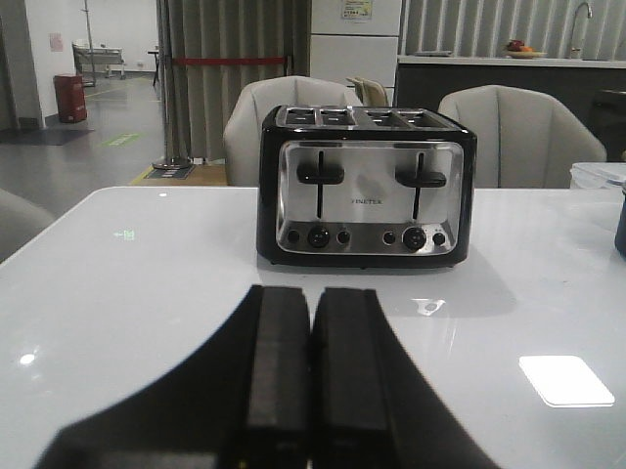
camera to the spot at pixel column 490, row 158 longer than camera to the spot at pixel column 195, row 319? Yes.
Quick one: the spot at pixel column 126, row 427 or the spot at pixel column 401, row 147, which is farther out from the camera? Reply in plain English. Of the spot at pixel column 401, row 147 and the spot at pixel column 126, row 427, the one farther from the camera is the spot at pixel column 401, row 147.
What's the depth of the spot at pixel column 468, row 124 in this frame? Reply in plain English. Seen from the camera, the spot at pixel column 468, row 124 lies at a depth of 1442 millimetres.
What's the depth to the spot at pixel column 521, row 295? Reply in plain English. The camera sees the spot at pixel column 521, row 295 at a depth of 553 millimetres.
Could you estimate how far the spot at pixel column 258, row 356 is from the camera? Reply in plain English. The z-distance from the camera to the spot at pixel column 258, row 356 is 87 millimetres.
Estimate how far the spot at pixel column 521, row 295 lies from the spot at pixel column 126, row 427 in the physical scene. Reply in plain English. The distance separating the spot at pixel column 126, row 427 and the spot at pixel column 521, row 295 is roughly 560 millimetres.
